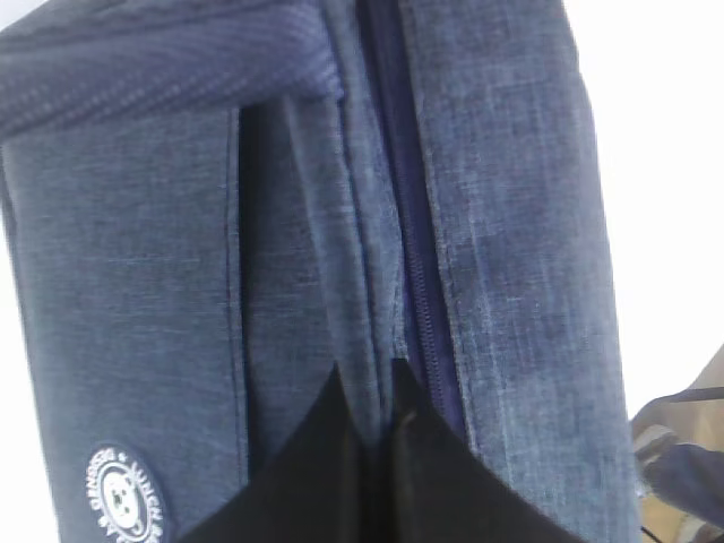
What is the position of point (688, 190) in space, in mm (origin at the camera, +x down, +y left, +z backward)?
(-49, -254, -438)

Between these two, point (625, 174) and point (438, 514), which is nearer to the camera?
point (438, 514)

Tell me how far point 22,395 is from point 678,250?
43.9 cm

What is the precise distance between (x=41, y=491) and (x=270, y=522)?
0.744 feet

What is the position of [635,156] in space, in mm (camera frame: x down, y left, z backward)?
(-70, -198, -407)

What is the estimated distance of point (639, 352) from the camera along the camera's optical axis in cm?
41.8

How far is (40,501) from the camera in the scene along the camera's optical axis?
0.239 m

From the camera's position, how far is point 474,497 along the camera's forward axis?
0.070 m

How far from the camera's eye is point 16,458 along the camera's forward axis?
0.770ft

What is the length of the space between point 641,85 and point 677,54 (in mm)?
49

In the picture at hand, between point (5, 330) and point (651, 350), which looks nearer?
point (5, 330)

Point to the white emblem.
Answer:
[126, 498]

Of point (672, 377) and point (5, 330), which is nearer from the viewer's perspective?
point (5, 330)

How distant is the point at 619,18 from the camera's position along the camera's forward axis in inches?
15.48

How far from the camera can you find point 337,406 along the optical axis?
0.310ft

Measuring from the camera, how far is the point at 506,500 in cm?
6.9

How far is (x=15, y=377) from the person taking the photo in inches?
9.24

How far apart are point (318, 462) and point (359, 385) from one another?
0.024 m
